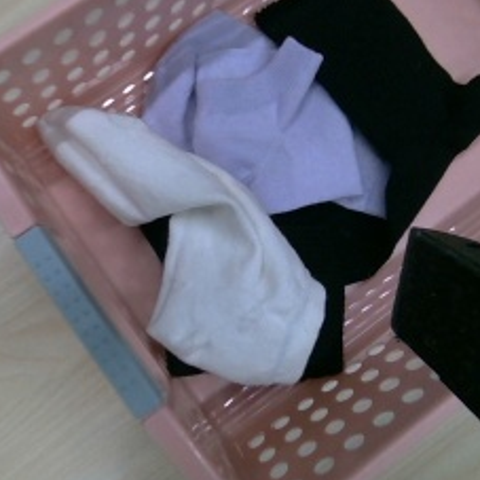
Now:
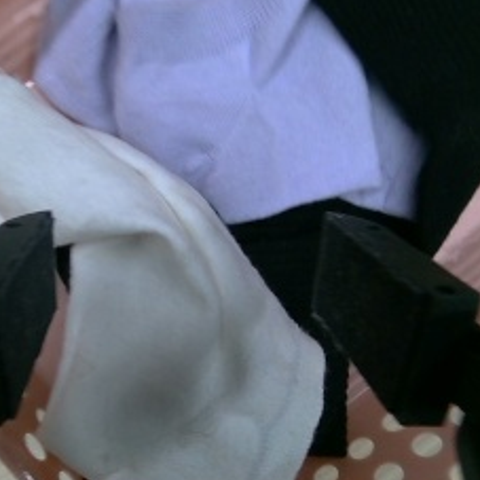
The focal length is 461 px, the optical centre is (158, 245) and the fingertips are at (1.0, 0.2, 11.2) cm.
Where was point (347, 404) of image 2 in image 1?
[344, 333]
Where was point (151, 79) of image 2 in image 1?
[216, 123]
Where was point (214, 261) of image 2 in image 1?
[259, 223]
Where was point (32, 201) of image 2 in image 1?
[154, 186]
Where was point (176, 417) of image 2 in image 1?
[236, 313]
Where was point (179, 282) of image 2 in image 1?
[237, 234]
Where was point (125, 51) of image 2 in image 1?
[201, 107]
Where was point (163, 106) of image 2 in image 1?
[224, 140]
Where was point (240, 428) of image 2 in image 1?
[274, 321]
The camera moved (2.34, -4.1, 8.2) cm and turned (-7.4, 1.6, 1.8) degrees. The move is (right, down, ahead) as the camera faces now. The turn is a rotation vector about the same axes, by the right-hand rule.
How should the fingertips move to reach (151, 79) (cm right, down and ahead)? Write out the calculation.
In image 1: (216, 123)
Lens distortion: small
Without the rotation = (216, 123) rotated by (7.4, -1.6, -1.8) degrees = (200, 55)
Disparity in x = 200 - 151 = 49 px
Pixels from centre = 200 - 158 = 42 px
Depth = (focal length * move right - pixels from centre * move ahead) / disparity = (461 * 2.34 - 42 * 8.2) / 49 = (1078.74 - 344.4) / 49 = 734.34 / 49 = 15.0 cm
Right of the camera = (x - centre x) * depth / focal length = (151 - 158) * 15.0 / 461 = -0.2 cm
Down from the camera = (y - centre y) * depth / focal length = (79 - 245) * 15.0 / 461 = -5.4 cm
From the fingertips = (right, down, depth) - fingertips = (-0.2, -5.4, 15.0) - (1.0, 0.2, 11.2) = (-1.2, -5.6, 3.8) cm
Between the fingers? no
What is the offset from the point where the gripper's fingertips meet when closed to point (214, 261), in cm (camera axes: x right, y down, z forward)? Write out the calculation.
In image 1: (259, 223)
Lens distortion: small
Without the rotation = (259, 223) rotated by (7.4, -1.6, -1.8) degrees = (245, 160)
Disparity in y = 160 - 261 = -101 px
Pixels from centre = 160 - 245 = -85 px
Depth = (focal length * move down - pixels from centre * move ahead) / disparity = (461 * (-4.1) - (-85) * 8.2) / (-101) = (-1890.1 - (-697)) / (-101) = -1193.1 / (-101) = 11.8 cm
Right of the camera = (x - centre x) * depth / focal length = (214 - 158) * 11.8 / 461 = 1.4 cm
Down from the camera = (y - centre y) * depth / focal length = (261 - 245) * 11.8 / 461 = 0.4 cm
From the fingertips = (right, down, depth) - fingertips = (1.4, 0.4, 11.8) - (1.0, 0.2, 11.2) = (0.4, 0.2, 0.6) cm
Between the fingers? maybe
